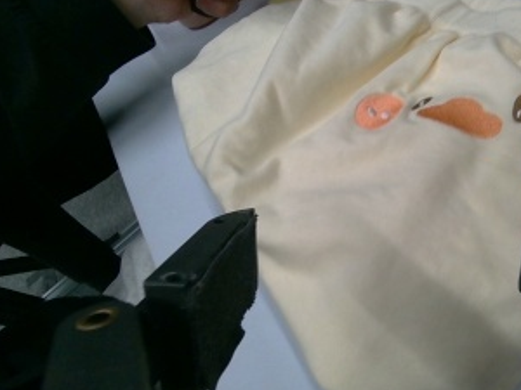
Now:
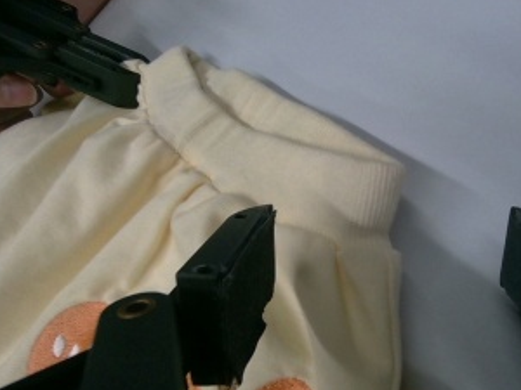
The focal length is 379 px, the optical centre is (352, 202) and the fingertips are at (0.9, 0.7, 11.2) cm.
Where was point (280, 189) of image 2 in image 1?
out of view
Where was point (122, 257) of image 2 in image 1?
[405, 71]
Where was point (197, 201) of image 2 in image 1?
[462, 41]
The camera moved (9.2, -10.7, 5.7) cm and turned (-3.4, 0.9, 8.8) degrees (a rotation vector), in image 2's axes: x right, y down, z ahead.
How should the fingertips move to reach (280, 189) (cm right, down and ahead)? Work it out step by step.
Same point in image 1: out of view, so can't triangulate
Depth by eye ≈ 12.0 cm
Right of the camera = (x - centre x) * depth / focal length = (280 - 352) * 12.0 / 379 = -2.3 cm
Down from the camera = (y - centre y) * depth / focal length = (189 - 202) * 12.0 / 379 = -0.4 cm
Offset = (right, down, depth) - fingertips = (-2.3, -0.4, 12.0) - (0.9, 0.7, 11.2) = (-3.2, -1.1, 0.8) cm
Between the fingers? maybe
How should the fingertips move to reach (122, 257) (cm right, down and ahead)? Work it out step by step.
Same point in image 1: (405, 71)
Lens distortion: small
Without the rotation = (405, 71) rotated by (3.4, -0.9, -8.8) degrees = (377, 39)
Parallax in x = 377 - 122 = 255 px
Pixels from centre = 377 - 352 = 25 px
Depth = (focal length * move right - pixels from centre * move ahead) / parallax = (379 * 9.2 - 25 * 5.7) / 255 = (3486.8 - 142.5) / 255 = 3344.3 / 255 = 13.1 cm
Right of the camera = (x - centre x) * depth / focal length = (122 - 352) * 13.1 / 379 = -7.9 cm
Down from the camera = (y - centre y) * depth / focal length = (257 - 202) * 13.1 / 379 = 1.9 cm
Offset = (right, down, depth) - fingertips = (-7.9, 1.9, 13.1) - (0.9, 0.7, 11.2) = (-8.8, 1.2, 1.9) cm
Between the fingers? no
